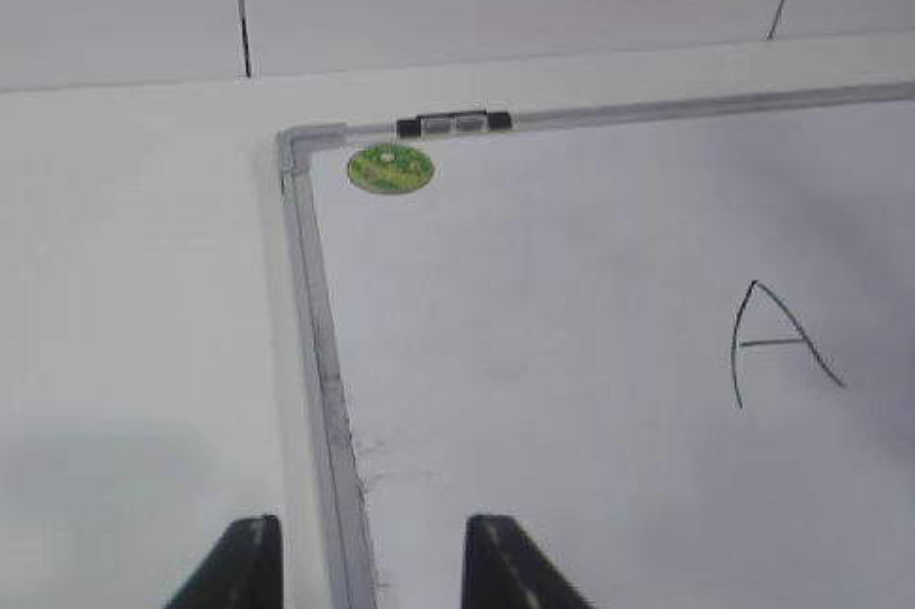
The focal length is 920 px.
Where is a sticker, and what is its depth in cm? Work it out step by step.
Position in the image: (389, 168)
Endpoints: (348, 168), (433, 168)
Size in the image = 433 - 348 = 85 px
Real size ≈ 5.3 cm
Depth = focal length * real size / size in the image = 920 * 5.3 / 85 = 57.4 cm
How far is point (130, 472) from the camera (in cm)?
42.4
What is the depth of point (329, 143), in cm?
60.0
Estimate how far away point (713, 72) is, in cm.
66.7
